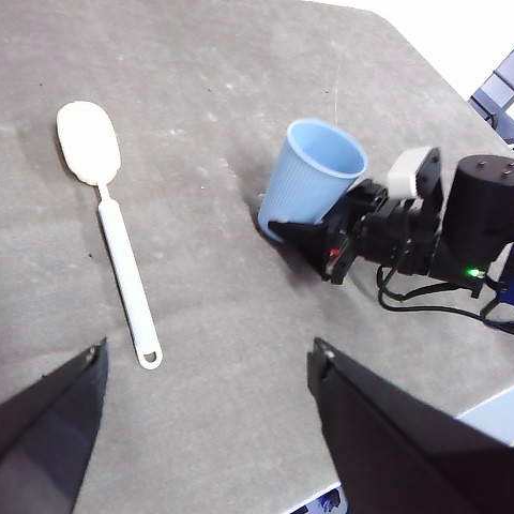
In the image, the sideways direction toward the handle for the gripper is left.
To get to the spot where the handle seen at (142, 329) is, the cup seen at (310, 187) should go, by the camera's axes, 0.146 meters left, 0.122 meters down and 0.044 meters back.
